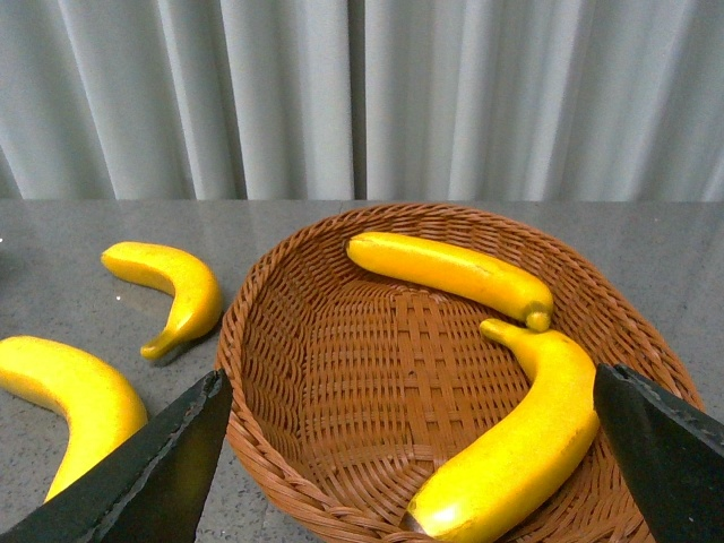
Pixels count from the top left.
Operator: Let's figure out how wide the straight banana @ (x=464, y=272) is. In m, please. Answer in JSON.
Robot: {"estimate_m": 0.037}
Operator: how long is the straight banana @ (x=464, y=272) actually, not in the image
In m, please. Answer in JSON.
Robot: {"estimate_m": 0.175}
Operator: farther from camera: the straight banana @ (x=464, y=272) or the curved banana @ (x=496, y=481)? Answer in JSON.
Robot: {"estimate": "straight banana"}
Operator: Measure the basket @ (x=365, y=376) to the straight banana @ (x=464, y=272), straight line. In m, please. Answer in JSON.
Robot: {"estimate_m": 0.122}
